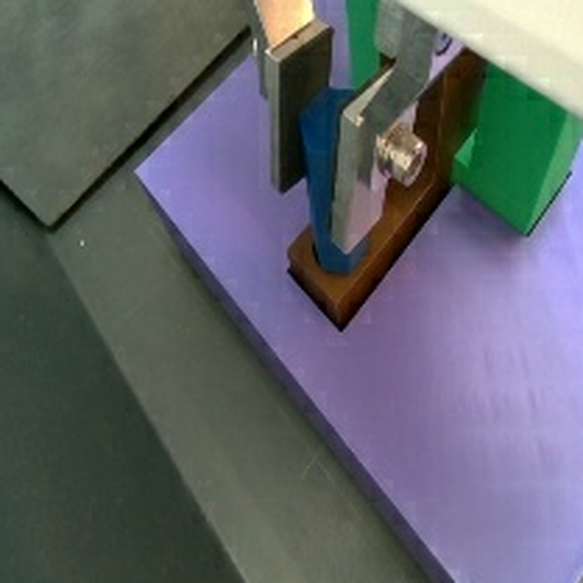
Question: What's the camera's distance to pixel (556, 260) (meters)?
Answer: 0.171

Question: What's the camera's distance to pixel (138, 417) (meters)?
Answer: 0.231

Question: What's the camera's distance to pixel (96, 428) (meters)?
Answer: 0.198

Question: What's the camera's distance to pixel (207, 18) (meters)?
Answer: 0.326

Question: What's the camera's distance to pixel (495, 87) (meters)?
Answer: 0.150

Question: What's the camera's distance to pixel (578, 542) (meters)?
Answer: 0.135

